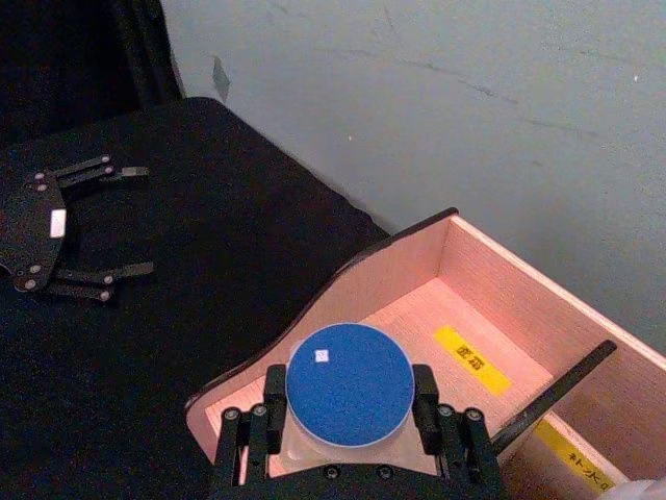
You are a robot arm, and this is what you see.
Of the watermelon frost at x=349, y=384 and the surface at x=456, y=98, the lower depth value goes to the watermelon frost at x=349, y=384.
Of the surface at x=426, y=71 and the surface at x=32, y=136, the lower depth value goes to the surface at x=426, y=71.
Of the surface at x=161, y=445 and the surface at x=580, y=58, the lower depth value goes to the surface at x=580, y=58.
